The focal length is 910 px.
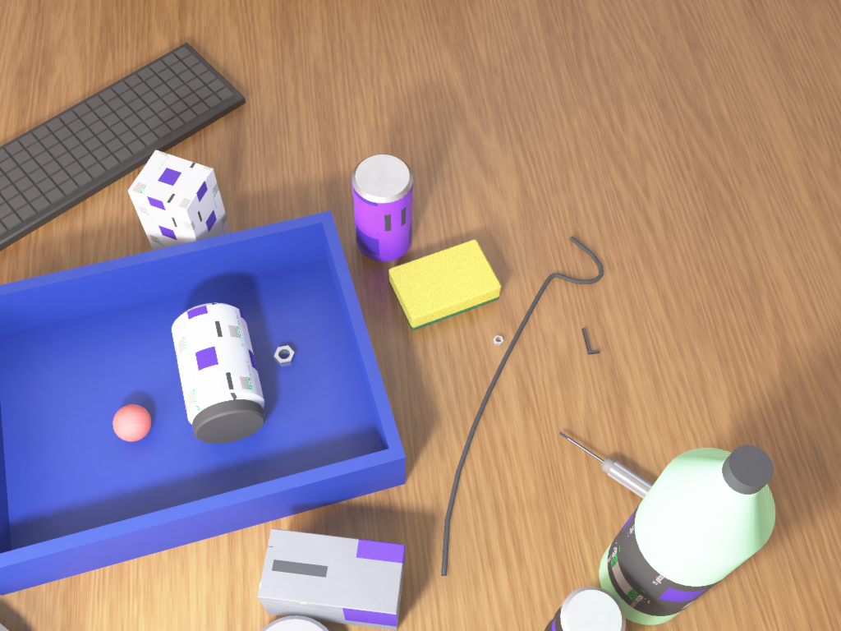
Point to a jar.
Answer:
(218, 373)

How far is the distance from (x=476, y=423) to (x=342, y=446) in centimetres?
14.3

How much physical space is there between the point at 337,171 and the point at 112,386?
37.4 cm

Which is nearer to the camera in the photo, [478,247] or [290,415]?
[290,415]

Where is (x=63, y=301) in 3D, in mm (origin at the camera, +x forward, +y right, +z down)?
(984, -386, -15)

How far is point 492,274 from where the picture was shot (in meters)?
1.021

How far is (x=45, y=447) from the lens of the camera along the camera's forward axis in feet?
3.074

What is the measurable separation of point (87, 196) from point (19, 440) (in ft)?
1.027

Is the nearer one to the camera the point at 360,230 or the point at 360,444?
the point at 360,444

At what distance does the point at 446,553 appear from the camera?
888mm

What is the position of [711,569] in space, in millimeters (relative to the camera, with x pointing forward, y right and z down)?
(684, 219, 191)

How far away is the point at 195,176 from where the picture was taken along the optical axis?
38.17 inches

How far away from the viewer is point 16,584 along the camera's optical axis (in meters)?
0.851

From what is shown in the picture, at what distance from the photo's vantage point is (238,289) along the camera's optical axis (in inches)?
40.76

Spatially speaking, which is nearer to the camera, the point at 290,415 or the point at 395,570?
the point at 395,570

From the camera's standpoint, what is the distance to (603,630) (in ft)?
2.397

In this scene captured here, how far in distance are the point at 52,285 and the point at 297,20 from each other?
0.529 meters

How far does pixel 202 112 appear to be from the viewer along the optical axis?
3.765 ft
